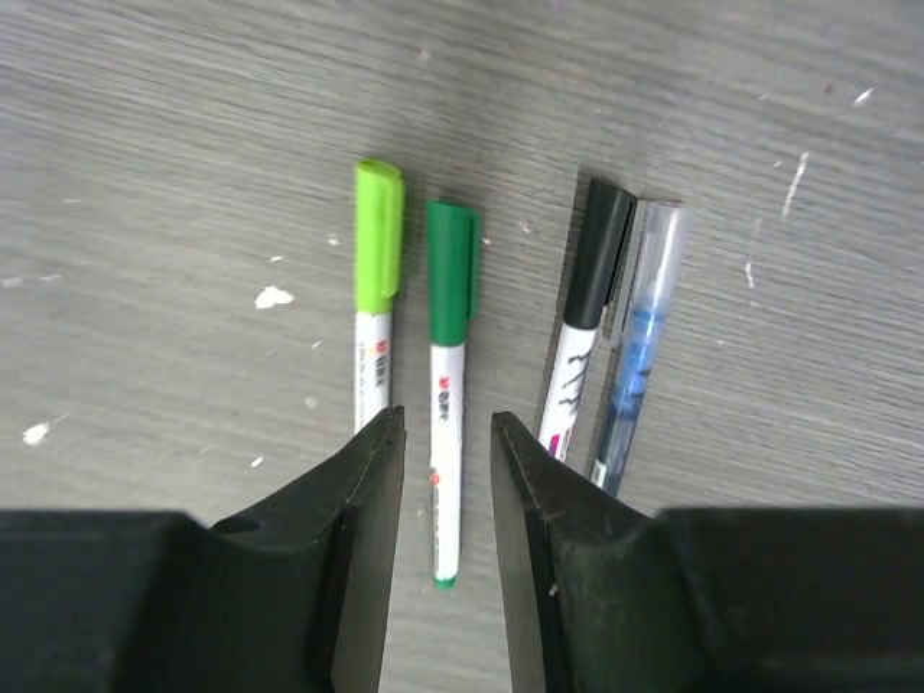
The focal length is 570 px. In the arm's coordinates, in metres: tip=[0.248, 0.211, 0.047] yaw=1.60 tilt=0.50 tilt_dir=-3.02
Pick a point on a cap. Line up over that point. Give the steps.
Cap: at (380, 186)
Spot straight below the gripper: (451, 381)
Error right in the picture ≈ -0.018 m
Error up in the picture ≈ 0.058 m
Picture right, in the arm's axes = (cos(yaw), sin(yaw)) = (cos(1.60), sin(1.60)) = (-0.029, 1.000)
Picture up, in the arm's axes = (-sin(yaw), cos(yaw)) = (-1.000, -0.029)
Move = error right * picture right + error up * picture up = -0.018 * (-0.029, 1.000) + 0.058 * (-1.000, -0.029) = (-0.057, -0.020) m
New position = tip + move = (0.248, 0.211) + (-0.057, -0.020) = (0.191, 0.191) m
Length of the move = sqrt((-0.057)^2 + (-0.020)^2) = 0.060 m
Already lined up (within 0.02 m)? 0.060 >= 0.02, so no
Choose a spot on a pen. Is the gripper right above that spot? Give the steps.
Pen: at (454, 241)
Spot straight below the gripper: (451, 381)
Error right in the picture ≈ 0.001 m
Error up in the picture ≈ 0.043 m
Picture right, in the arm's axes = (cos(yaw), sin(yaw)) = (cos(1.60), sin(1.60)) = (-0.029, 1.000)
Picture up, in the arm's axes = (-sin(yaw), cos(yaw)) = (-1.000, -0.029)
Move = error right * picture right + error up * picture up = 0.001 * (-0.029, 1.000) + 0.043 * (-1.000, -0.029) = (-0.043, 0.000) m
New position = tip + move = (0.248, 0.211) + (-0.043, 0.000) = (0.205, 0.211) m
Length of the move = sqrt((-0.043)^2 + 0.000^2) = 0.043 m
Lined up (within 0.02 m)? 0.043 >= 0.02, so no
